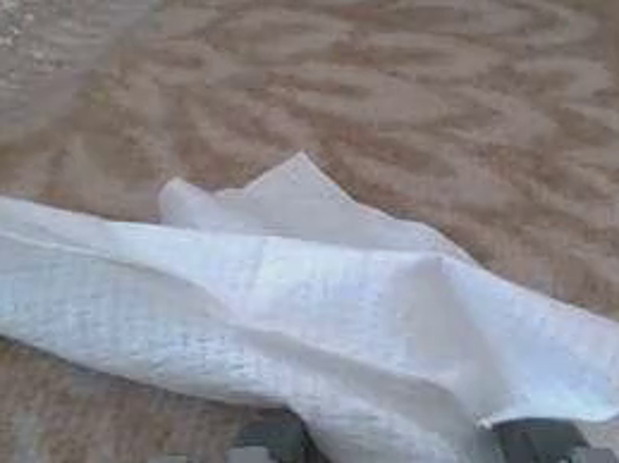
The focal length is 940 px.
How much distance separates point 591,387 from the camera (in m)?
0.20

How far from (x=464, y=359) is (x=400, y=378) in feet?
0.05

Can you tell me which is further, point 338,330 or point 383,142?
point 383,142

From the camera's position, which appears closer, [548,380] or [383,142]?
[548,380]

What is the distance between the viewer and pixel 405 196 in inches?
11.66

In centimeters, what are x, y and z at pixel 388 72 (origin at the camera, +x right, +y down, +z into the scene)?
(3.0, -6.1, 35.8)

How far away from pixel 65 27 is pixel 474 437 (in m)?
0.19

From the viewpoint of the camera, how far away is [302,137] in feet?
1.04

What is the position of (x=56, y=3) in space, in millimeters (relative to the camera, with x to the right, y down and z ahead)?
(-78, -71, 294)

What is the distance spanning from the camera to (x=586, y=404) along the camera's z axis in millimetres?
200

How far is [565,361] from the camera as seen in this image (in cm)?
20.6

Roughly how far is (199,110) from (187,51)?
0.135 ft

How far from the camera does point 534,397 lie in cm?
20.4

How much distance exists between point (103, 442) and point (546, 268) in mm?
138

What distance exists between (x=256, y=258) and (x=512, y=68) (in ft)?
0.64

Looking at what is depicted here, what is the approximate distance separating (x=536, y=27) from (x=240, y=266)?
9.49 inches

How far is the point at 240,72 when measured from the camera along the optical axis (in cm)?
34.5

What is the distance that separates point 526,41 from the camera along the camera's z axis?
0.39m

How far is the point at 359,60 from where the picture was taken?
0.36 meters

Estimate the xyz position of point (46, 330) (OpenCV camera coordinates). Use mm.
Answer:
(-61, 23, 222)
